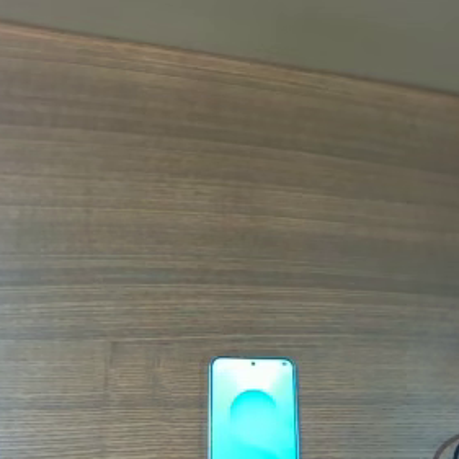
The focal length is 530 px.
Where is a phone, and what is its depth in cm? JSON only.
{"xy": [255, 432], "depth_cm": 41.1}
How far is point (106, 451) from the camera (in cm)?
38.7
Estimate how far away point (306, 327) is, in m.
0.457
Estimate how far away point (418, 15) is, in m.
0.477
